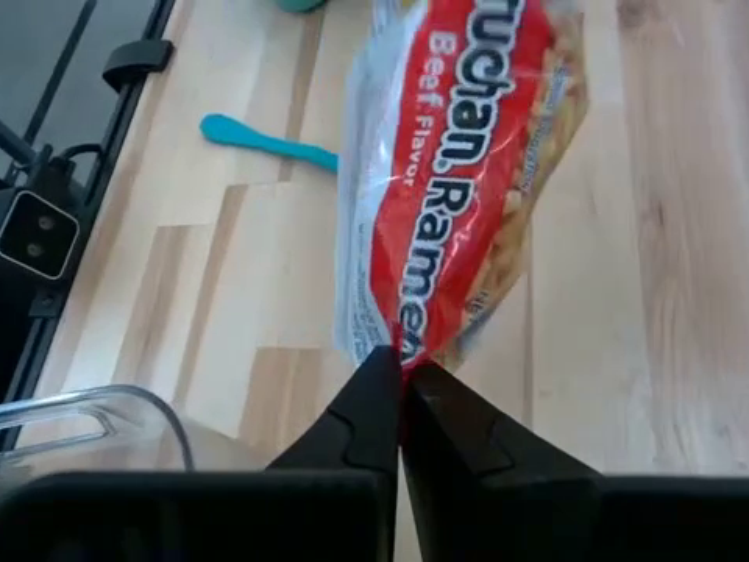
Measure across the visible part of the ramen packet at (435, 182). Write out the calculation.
Physical size ≈ 4.4 cm
Edge pixels: (339, 181), (542, 185)
Size in the image = √((542 − 339)² + (185 − 181)²) = 203 px
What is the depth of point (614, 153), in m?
0.24
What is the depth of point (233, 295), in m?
0.28
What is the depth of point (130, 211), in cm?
33.4
